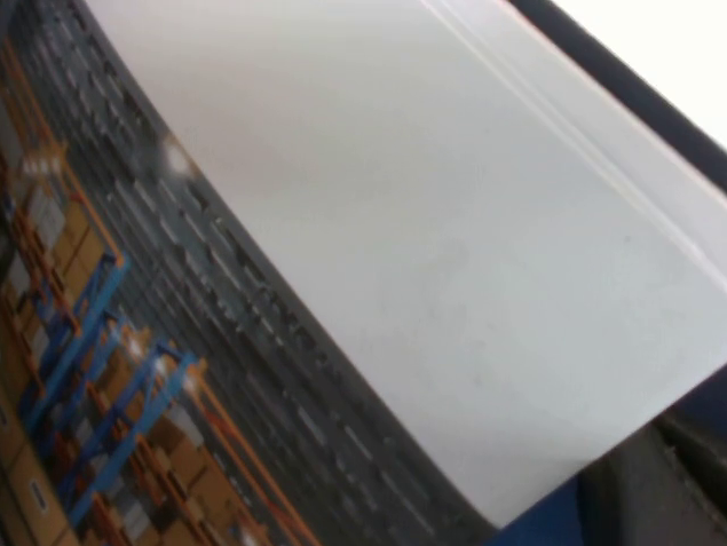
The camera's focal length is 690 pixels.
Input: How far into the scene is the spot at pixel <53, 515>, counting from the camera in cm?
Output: About 16.6 centimeters.
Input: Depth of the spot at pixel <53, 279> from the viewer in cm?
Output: About 15.8 centimeters.
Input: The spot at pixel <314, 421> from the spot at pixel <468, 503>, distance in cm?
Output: About 2.8 centimeters.
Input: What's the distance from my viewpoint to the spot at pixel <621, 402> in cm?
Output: About 9.3 centimeters.
